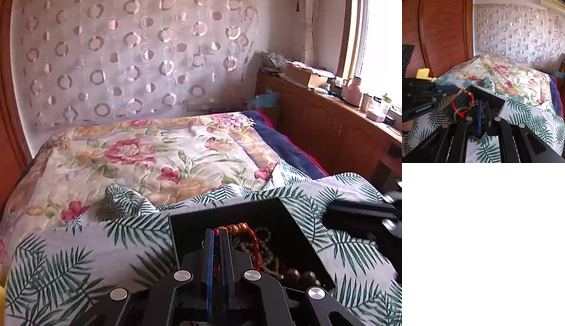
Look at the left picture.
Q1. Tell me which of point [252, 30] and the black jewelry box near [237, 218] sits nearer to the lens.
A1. black jewelry box near [237, 218]

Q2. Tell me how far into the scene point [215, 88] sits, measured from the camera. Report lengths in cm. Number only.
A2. 197.9

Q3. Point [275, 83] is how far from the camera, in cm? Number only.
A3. 180.6

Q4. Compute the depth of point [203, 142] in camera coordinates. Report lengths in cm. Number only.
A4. 106.4

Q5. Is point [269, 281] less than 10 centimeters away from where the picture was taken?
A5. yes

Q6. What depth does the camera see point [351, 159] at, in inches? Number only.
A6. 44.9

